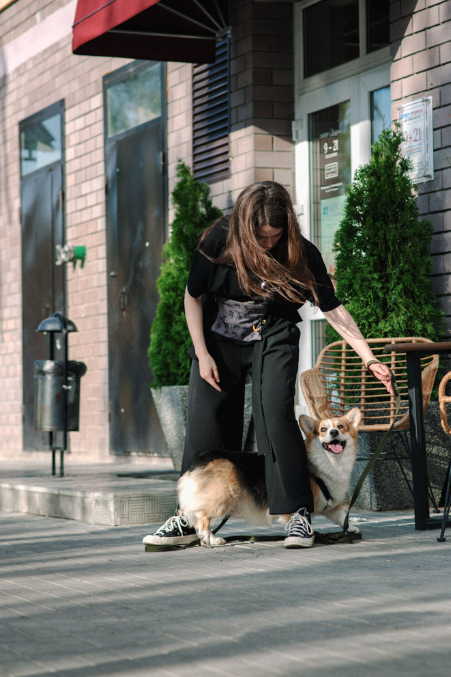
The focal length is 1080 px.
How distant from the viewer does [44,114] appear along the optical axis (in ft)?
43.8

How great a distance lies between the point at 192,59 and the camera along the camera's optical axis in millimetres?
9635

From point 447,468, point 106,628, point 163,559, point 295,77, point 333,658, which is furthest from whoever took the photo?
point 295,77

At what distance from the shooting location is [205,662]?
2.99 meters

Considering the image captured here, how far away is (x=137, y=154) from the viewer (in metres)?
11.1

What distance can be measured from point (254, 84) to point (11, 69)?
20.6ft

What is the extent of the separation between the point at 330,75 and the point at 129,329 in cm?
359

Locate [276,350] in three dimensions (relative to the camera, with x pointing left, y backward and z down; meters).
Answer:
(-0.25, -5.22, 0.06)

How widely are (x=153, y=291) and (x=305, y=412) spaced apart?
3411 millimetres

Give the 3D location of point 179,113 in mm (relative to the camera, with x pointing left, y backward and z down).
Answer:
(449, -10427, -2178)

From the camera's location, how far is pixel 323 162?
9062 mm

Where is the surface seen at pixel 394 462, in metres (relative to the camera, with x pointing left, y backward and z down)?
(-1.03, -6.61, 0.76)

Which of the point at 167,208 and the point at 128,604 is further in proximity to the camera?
the point at 167,208

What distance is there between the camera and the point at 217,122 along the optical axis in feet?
31.9

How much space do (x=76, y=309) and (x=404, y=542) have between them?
7725 mm

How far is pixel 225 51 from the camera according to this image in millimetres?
9597

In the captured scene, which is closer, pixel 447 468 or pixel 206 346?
pixel 206 346

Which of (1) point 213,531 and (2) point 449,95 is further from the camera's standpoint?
(2) point 449,95

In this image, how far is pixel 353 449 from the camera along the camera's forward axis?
541 cm

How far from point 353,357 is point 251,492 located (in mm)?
2007

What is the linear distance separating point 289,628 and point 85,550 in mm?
2412

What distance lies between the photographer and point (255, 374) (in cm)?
527

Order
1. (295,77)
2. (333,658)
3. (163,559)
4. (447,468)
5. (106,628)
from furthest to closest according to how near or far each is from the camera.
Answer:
(295,77), (447,468), (163,559), (106,628), (333,658)
